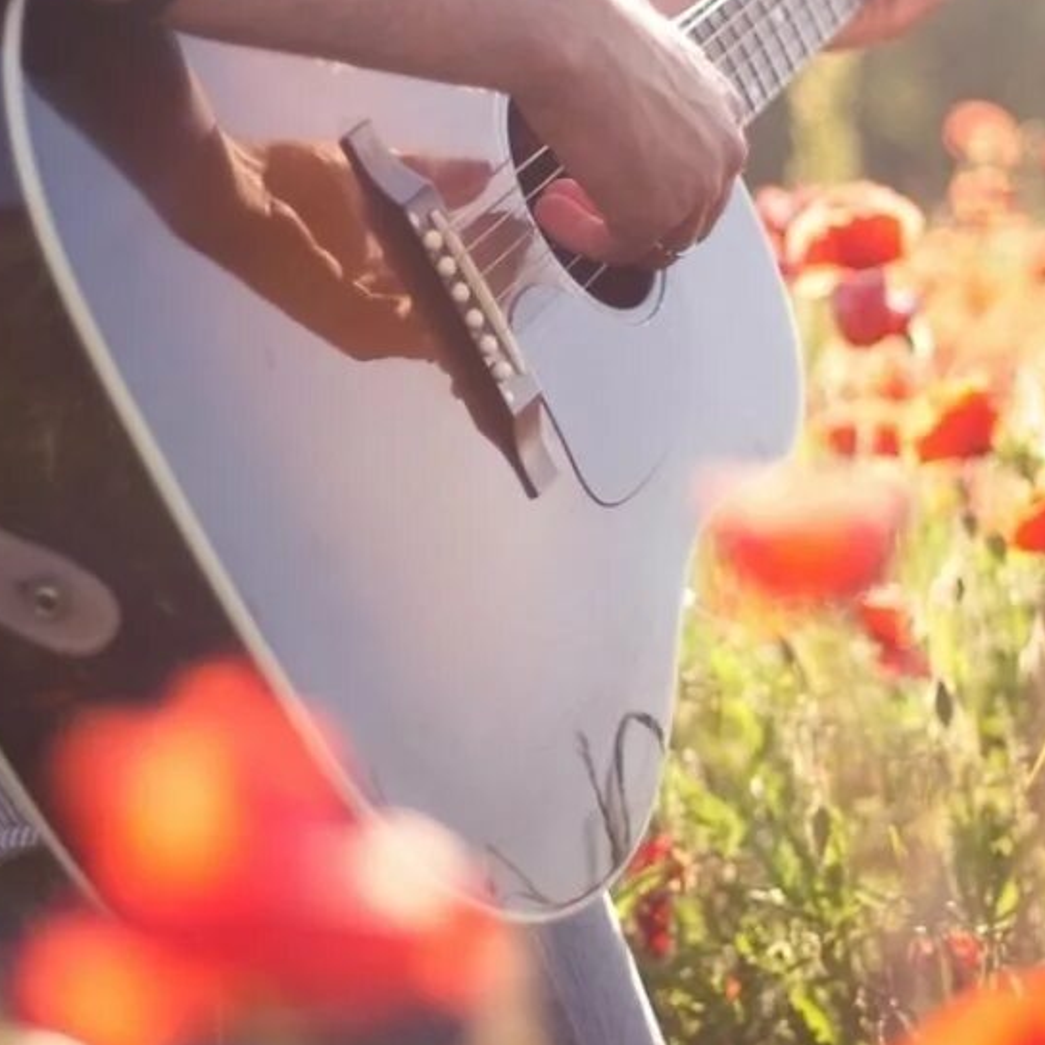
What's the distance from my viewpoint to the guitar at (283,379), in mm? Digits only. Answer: 1033
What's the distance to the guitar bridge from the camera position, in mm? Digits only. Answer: 1149
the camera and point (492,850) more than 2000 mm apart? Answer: No
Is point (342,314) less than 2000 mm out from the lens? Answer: Yes
